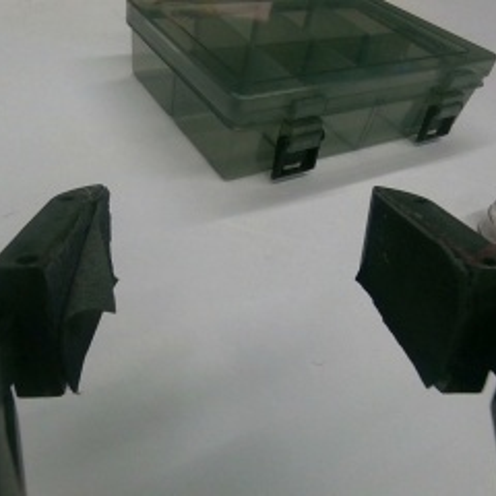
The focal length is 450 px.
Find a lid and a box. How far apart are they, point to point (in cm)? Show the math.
Lid: at (352, 38), depth ≈ 29.9 cm
Box: at (292, 81), depth ≈ 21.7 cm
Difference in the image plane ≈ 8.1 cm
Depth difference = 29.9 − 21.7 = 8.2 cm
Distance = √(difference in the image plane² + depth difference²) = √(8.1² + 8.2²) = 11.5 cm
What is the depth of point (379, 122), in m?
0.27
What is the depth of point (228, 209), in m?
0.22
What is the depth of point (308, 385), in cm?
16.0
